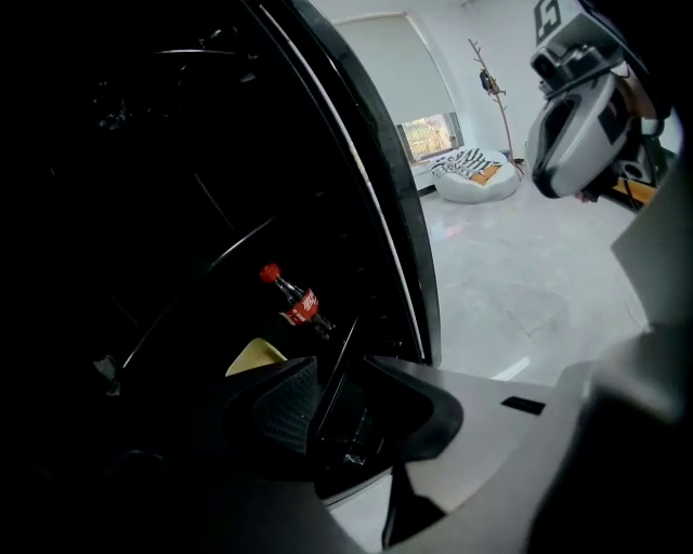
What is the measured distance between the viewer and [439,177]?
137.8 cm

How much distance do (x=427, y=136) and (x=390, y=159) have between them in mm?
2635

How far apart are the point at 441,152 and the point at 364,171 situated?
2752mm

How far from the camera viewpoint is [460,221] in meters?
1.10

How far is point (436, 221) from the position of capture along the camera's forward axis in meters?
1.24

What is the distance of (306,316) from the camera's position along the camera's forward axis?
222 millimetres

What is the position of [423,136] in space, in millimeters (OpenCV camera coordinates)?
(1077, -1953, 1719)

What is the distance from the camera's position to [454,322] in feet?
1.98

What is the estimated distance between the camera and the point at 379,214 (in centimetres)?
20.4

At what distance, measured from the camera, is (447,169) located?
1325mm

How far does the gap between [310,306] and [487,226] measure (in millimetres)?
1329

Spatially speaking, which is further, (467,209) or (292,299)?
(467,209)

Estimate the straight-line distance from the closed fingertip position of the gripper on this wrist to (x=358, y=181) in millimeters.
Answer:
182

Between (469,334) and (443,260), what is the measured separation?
0.50 meters

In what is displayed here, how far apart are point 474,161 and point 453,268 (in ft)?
4.91

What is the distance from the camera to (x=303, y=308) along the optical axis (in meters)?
0.22

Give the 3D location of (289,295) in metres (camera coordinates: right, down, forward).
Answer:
(-0.075, 0.024, 0.213)

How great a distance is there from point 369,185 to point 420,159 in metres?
2.43

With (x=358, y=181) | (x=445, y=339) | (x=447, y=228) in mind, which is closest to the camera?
(x=358, y=181)

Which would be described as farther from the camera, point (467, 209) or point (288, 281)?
point (467, 209)

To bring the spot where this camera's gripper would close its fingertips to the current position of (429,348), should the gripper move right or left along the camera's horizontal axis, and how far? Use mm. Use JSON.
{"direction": "right", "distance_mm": 222}

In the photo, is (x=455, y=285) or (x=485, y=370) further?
(x=455, y=285)

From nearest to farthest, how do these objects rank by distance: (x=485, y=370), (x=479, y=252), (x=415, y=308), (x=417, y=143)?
(x=415, y=308)
(x=485, y=370)
(x=479, y=252)
(x=417, y=143)

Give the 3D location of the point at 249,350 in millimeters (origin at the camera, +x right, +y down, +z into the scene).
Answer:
(-169, 127, 250)

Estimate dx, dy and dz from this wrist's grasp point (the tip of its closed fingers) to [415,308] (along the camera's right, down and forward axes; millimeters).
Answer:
(131, 9, 201)

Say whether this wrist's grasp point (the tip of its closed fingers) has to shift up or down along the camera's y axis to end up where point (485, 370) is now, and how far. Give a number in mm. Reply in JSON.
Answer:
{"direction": "down", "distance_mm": 268}

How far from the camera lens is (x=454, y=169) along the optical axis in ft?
4.23
